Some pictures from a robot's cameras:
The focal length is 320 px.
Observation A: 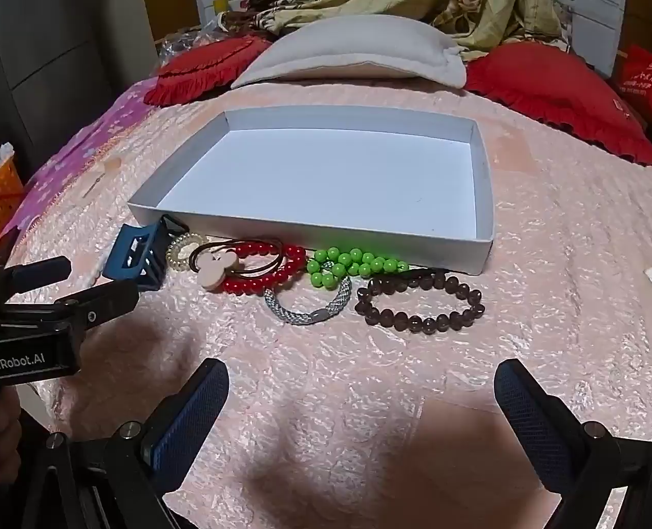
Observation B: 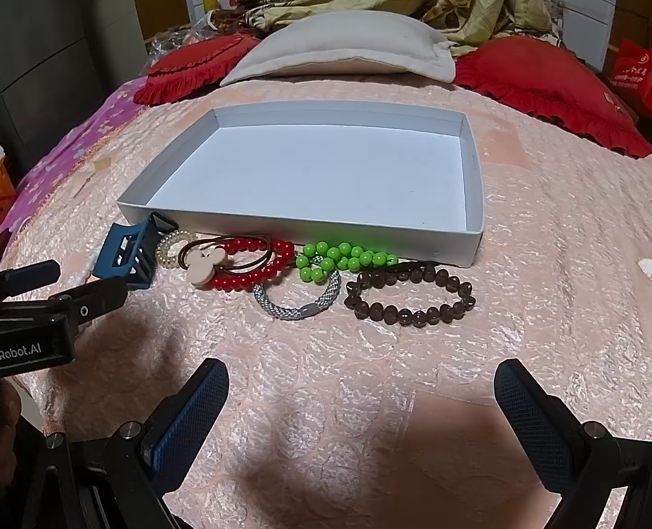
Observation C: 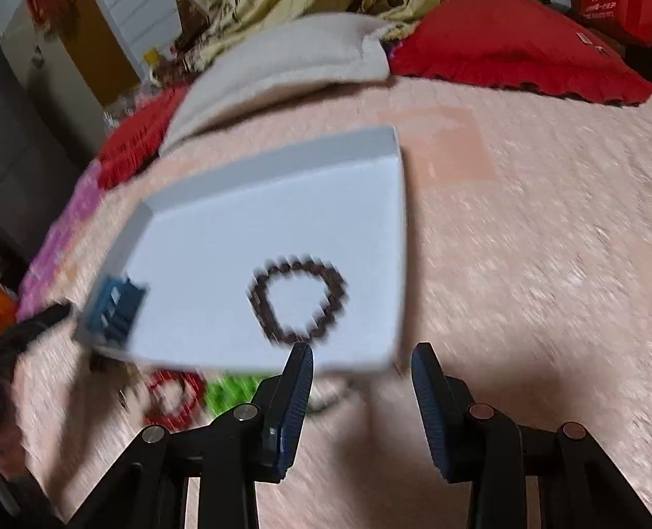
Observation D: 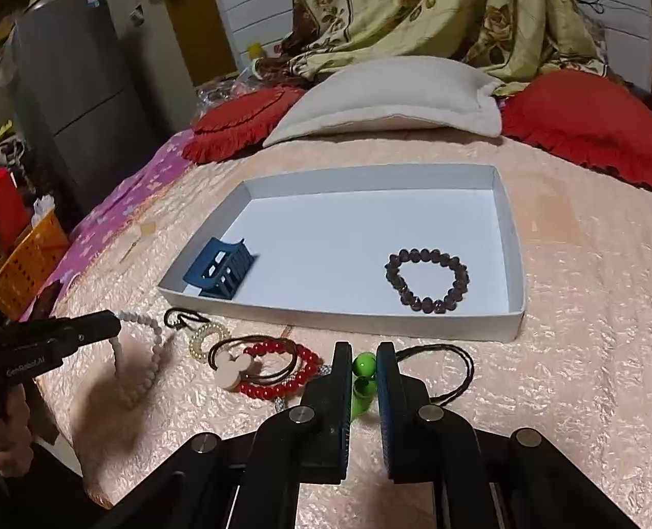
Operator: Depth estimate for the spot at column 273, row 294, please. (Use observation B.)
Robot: 21.8 cm
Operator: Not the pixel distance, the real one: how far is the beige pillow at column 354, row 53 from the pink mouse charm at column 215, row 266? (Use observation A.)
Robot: 42.9 cm
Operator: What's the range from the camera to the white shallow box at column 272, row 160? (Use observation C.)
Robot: 31.3 cm
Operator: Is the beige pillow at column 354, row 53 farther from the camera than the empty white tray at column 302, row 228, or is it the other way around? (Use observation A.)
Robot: the beige pillow
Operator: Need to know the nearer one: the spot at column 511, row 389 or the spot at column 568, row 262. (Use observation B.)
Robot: the spot at column 511, row 389
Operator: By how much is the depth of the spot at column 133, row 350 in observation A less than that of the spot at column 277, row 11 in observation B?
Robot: 56.7 cm
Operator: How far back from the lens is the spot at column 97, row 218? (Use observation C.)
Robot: 52.0 cm
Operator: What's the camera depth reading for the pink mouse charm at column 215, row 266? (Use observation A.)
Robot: 23.0 cm
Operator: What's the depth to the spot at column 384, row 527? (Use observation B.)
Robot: 11.6 cm
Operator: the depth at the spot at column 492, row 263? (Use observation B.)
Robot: 21.0 cm
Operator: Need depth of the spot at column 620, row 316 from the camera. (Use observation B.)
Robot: 16.1 cm
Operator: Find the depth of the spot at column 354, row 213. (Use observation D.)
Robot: 35.1 cm
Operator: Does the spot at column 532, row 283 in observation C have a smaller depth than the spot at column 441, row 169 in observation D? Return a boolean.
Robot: true
